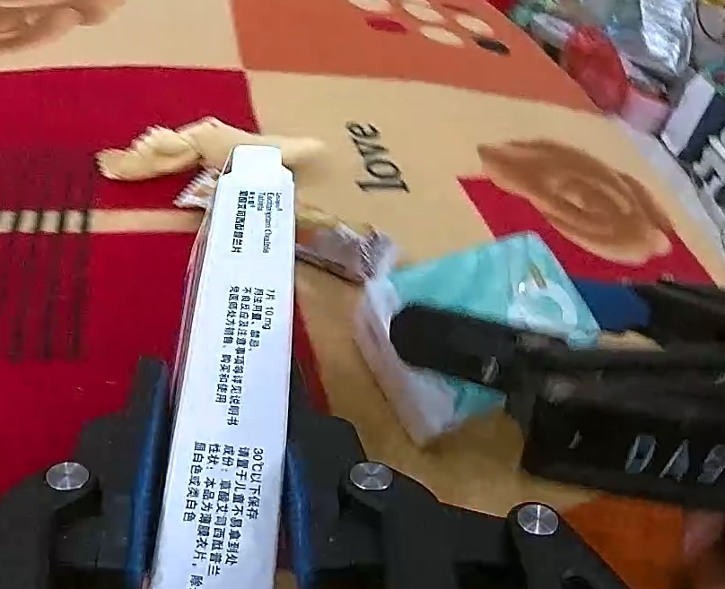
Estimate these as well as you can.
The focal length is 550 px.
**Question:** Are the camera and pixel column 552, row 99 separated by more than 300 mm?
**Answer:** yes

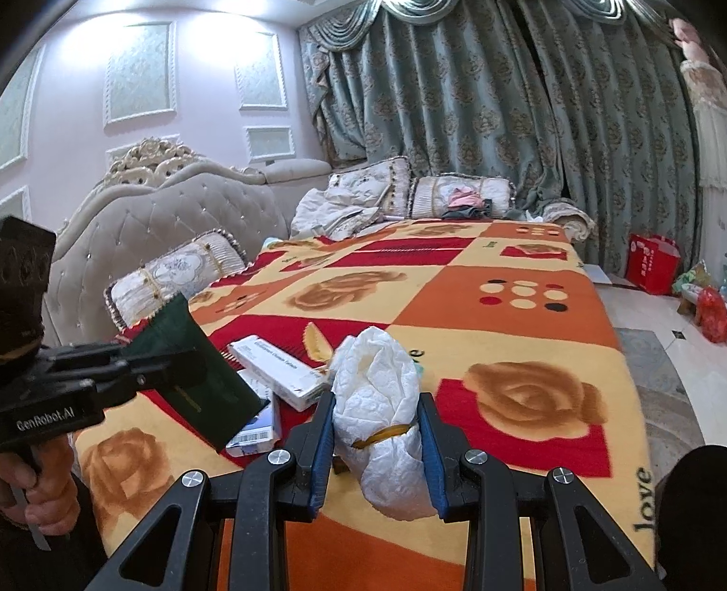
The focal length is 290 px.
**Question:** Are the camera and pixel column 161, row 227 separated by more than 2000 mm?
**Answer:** no

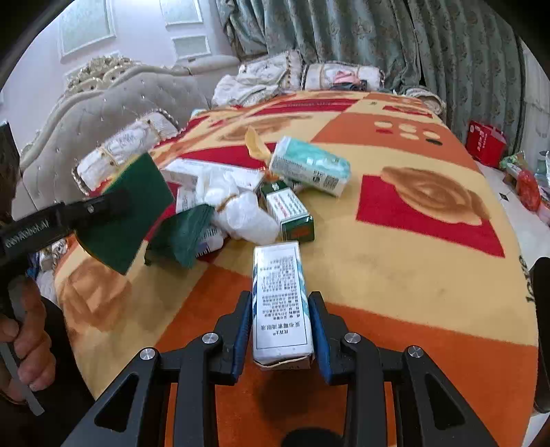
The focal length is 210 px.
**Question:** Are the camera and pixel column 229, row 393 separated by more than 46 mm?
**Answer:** yes

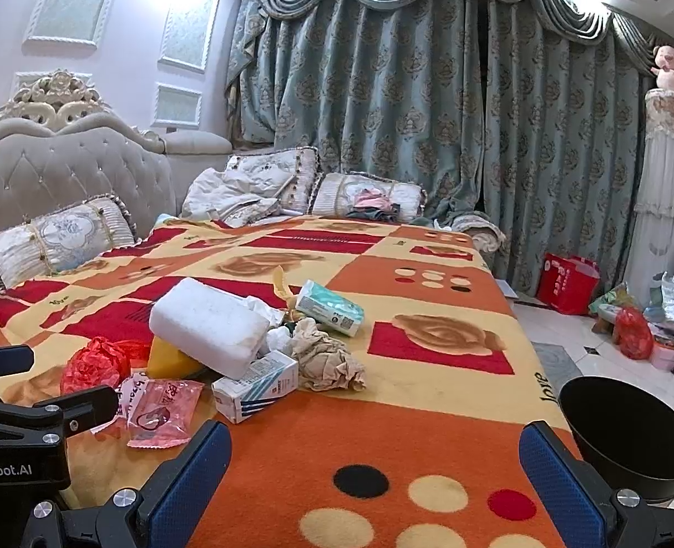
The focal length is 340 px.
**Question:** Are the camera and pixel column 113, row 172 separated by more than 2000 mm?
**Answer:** no

